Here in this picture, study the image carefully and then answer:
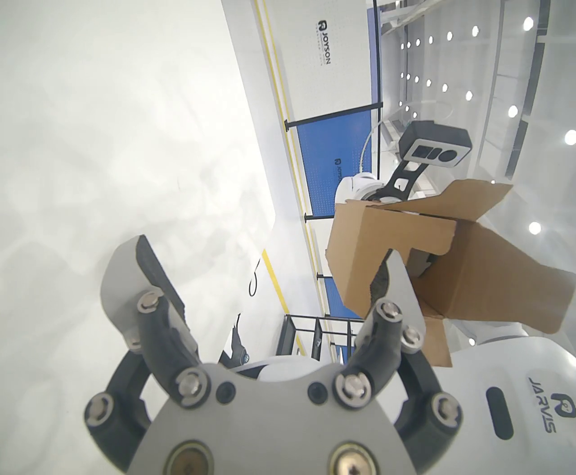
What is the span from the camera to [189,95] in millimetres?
337

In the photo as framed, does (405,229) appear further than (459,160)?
No

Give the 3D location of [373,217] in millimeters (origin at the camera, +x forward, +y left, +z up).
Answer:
(154, -71, 18)

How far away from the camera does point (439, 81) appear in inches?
165.14

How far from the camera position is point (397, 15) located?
317.2 centimetres

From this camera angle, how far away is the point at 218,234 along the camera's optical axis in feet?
1.36

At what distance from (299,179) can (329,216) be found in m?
0.80

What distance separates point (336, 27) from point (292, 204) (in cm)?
200.9

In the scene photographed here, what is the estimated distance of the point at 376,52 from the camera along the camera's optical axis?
2.17 m

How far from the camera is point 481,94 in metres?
3.46

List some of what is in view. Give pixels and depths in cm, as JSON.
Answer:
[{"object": "carton", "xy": [359, 251], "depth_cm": 16.3}]

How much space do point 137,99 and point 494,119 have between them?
560.1 centimetres

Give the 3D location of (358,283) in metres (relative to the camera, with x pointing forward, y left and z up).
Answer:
(0.168, -0.065, -0.033)

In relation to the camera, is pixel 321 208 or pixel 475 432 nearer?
pixel 475 432

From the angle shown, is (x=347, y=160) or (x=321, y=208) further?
(x=321, y=208)

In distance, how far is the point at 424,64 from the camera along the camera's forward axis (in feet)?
13.48

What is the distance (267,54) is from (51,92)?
9.636 feet

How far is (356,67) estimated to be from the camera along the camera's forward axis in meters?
2.26
